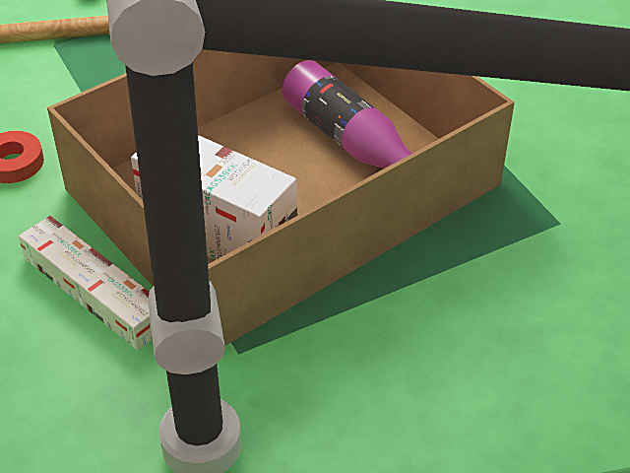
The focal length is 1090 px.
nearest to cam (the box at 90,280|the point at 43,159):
box at 90,280
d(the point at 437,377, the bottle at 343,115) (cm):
34.6
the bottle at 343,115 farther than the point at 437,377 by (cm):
19.0
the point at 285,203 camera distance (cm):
111.0
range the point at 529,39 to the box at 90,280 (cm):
56.2
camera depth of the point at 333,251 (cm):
111.3
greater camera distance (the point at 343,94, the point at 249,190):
point at 343,94
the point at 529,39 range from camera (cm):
71.3
